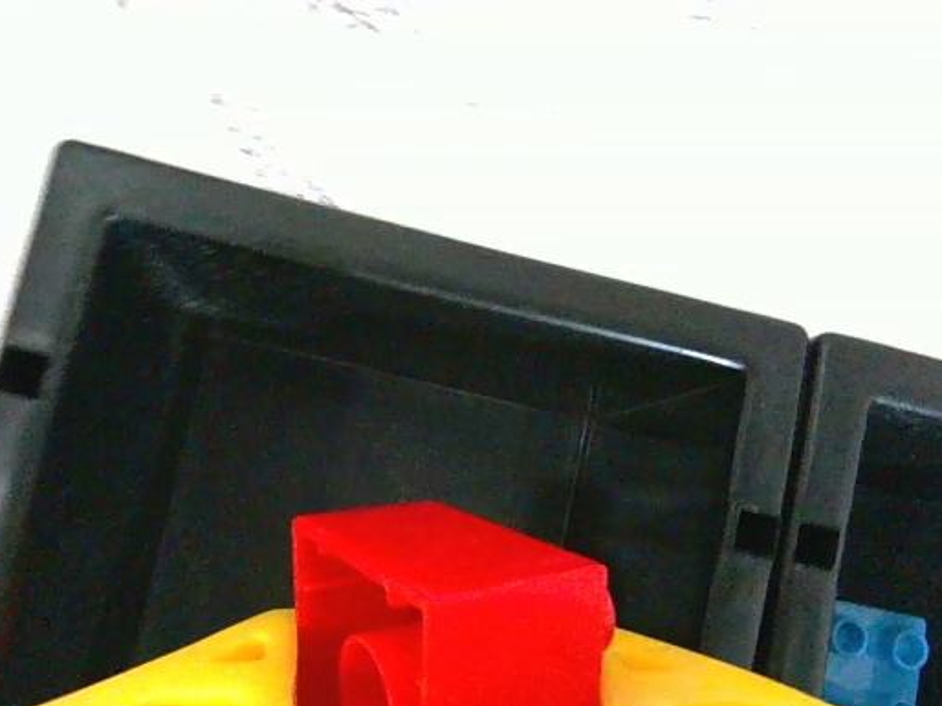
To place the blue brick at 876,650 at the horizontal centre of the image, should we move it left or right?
Left.

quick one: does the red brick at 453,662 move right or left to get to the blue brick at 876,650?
Right.

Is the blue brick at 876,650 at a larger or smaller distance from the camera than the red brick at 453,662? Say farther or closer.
Farther.

